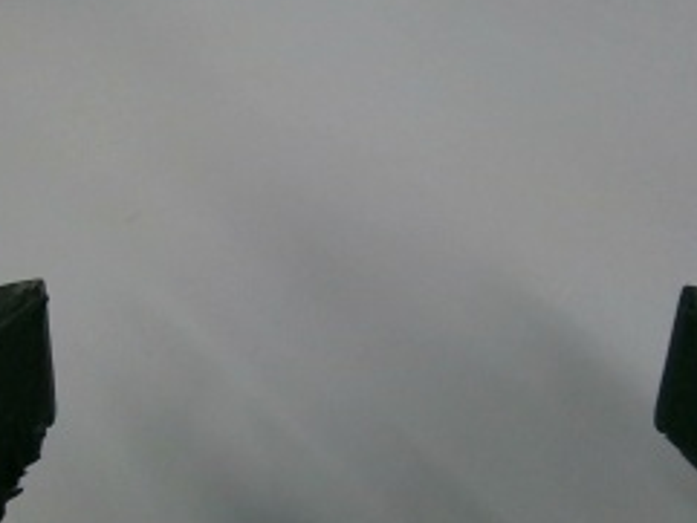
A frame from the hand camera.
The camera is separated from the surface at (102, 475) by 0.131 m.
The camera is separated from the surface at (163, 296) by 0.156 m.
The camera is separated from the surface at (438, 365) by 0.148 m.
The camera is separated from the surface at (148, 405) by 0.140 m.
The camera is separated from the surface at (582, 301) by 0.159 m.
